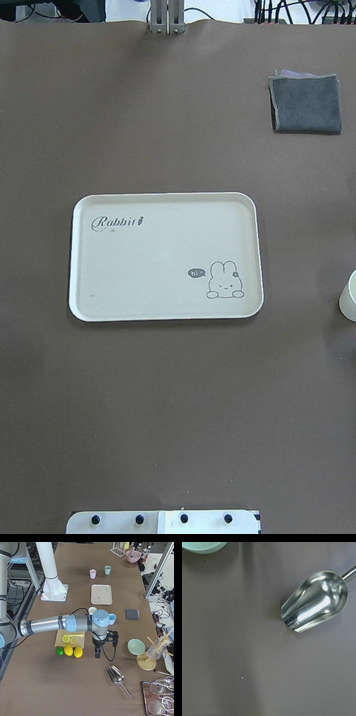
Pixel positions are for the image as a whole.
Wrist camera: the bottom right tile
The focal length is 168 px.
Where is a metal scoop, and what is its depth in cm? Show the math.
Position in the image: (315, 601)
Edges: (319, 571), (346, 602)
Span in pixels = sqrt((346 - 319)**2 + (602 - 571)**2) = 41 px
Real span ~ 8.9 cm
Depth = focal length * real span / span in pixels = 168 * 8.9 / 41 = 36.5 cm
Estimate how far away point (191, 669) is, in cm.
37.4
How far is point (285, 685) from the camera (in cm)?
38.0
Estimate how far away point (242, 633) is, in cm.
37.9
